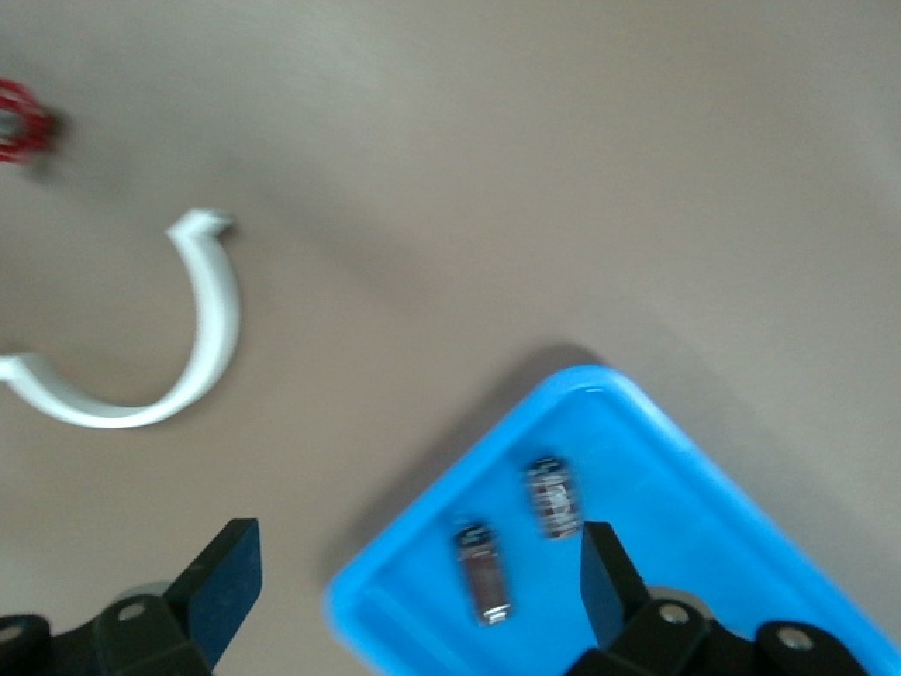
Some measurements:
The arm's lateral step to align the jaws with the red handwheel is 25 centimetres to the left.
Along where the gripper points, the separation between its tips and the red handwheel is 19 centimetres.
